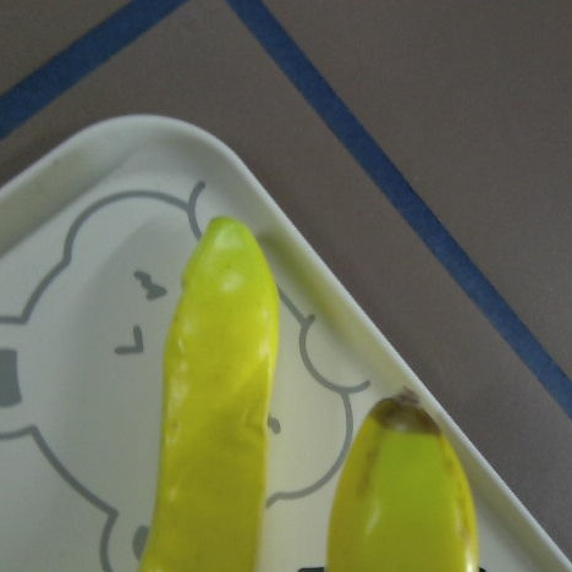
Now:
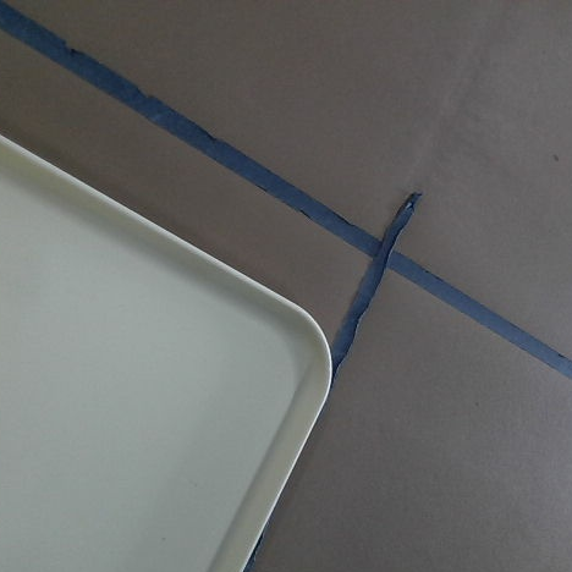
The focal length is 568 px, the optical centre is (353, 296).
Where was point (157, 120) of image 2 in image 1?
out of view
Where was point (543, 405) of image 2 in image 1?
out of view
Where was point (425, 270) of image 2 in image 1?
out of view
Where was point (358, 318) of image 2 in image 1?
out of view
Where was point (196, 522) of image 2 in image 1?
out of view
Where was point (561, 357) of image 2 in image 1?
out of view
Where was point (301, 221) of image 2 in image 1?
out of view
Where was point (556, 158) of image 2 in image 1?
out of view
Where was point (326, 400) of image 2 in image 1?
out of view
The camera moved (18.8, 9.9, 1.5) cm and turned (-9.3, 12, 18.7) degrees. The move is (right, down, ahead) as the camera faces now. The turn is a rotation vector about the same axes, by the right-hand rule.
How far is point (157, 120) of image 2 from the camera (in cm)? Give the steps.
Match in image 1: out of view, so can't triangulate
Depth by eye ~ 24.6 cm
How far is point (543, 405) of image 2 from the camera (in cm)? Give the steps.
Match in image 1: out of view, so can't triangulate
Depth by eye ~ 34.3 cm
